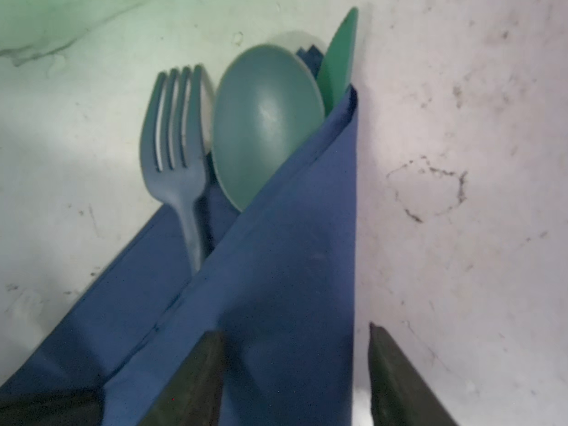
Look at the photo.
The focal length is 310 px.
- how much left or right till im lined up with the fork at (173, 150)
- Left by 4 centimeters.
- From the wrist cam's point of view, where is the round spoon at (266, 121) relative to the gripper's aim, horizontally and vertically?
- Left by 1 centimeter, up by 6 centimeters.
- What is the up/down distance the TCP must travel in the tool frame to align with the fork at (173, 150)?
- Up by 4 centimeters.
